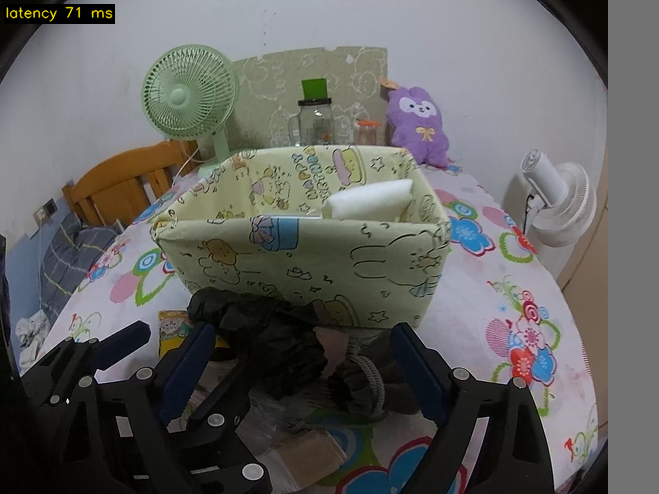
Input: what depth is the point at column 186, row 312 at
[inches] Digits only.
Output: 6.1
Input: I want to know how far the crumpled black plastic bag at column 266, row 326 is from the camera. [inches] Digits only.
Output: 4.8
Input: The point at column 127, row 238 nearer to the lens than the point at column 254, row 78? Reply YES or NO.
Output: YES
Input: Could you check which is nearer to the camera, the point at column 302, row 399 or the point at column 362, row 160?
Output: point at column 302, row 399
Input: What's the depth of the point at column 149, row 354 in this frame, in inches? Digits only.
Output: 6.8
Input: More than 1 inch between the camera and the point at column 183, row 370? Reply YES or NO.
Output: YES
